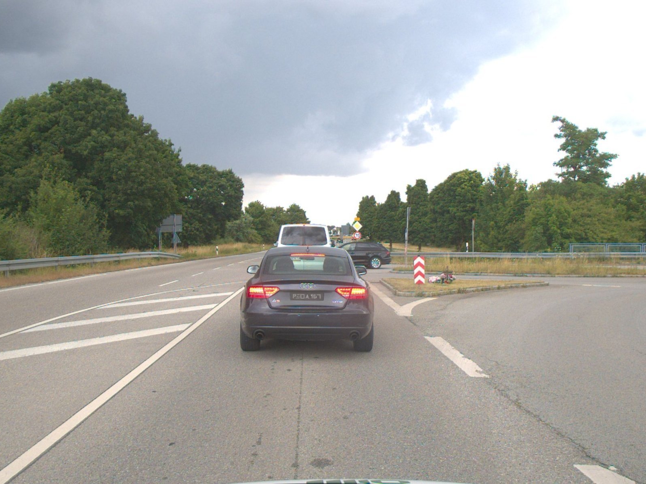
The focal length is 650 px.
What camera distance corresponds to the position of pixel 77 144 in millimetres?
43308

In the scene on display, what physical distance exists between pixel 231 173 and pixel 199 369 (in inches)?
2887

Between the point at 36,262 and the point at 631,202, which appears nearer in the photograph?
the point at 36,262

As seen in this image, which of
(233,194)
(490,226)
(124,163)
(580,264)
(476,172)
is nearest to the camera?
(580,264)

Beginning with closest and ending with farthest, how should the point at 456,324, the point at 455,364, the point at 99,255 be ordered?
the point at 455,364 < the point at 456,324 < the point at 99,255

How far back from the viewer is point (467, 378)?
7204mm

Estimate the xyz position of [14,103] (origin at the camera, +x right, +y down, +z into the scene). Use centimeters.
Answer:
(-2393, -1025, 5050)

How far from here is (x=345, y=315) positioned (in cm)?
799

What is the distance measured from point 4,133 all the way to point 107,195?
11.4 m

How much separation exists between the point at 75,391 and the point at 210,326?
4811mm

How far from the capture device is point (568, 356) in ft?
28.6

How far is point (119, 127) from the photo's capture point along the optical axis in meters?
46.9

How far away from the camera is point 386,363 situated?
814 cm

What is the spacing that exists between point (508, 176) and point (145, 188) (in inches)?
1438

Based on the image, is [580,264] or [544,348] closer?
[544,348]

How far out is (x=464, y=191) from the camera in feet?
230

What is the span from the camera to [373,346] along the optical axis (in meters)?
8.71

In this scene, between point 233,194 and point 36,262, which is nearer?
point 36,262

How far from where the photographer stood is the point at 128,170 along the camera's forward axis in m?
41.9

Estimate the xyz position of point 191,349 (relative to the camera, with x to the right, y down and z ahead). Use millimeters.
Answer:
(-1803, 1414, 8972)

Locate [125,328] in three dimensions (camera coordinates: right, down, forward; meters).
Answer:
(-3.31, 1.39, 10.94)

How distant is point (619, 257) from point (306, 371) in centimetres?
3698

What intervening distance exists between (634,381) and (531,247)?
3792 centimetres
